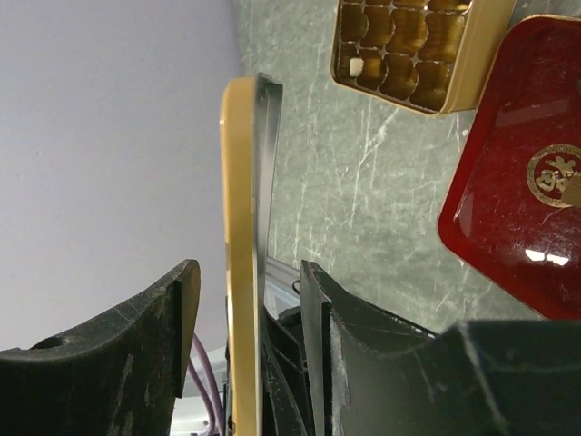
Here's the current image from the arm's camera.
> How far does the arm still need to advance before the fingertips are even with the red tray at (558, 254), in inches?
4.8 in along the approach axis.
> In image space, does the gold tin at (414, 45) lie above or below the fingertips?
The gold tin at (414, 45) appears above the fingertips in the photo.
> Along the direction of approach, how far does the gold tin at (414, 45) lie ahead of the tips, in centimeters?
It's 30.6 cm.
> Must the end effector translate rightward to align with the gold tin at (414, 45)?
yes
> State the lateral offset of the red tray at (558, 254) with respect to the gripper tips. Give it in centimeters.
27.3 cm to the right, roughly.
